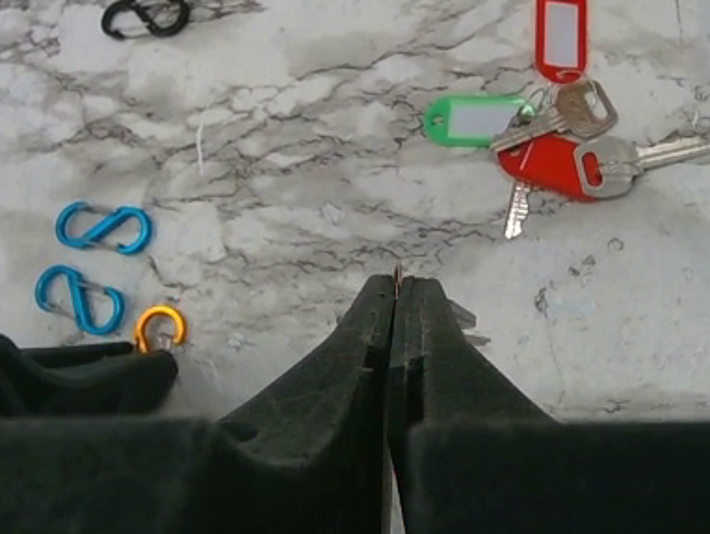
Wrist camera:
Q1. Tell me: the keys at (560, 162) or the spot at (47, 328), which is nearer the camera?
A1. keys at (560, 162)

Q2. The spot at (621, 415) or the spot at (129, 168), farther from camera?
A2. spot at (129, 168)

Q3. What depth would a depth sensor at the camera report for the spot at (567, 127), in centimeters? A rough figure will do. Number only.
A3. 29

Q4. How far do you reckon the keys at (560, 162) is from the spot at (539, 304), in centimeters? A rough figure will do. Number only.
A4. 6

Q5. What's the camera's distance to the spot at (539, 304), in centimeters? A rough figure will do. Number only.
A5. 28

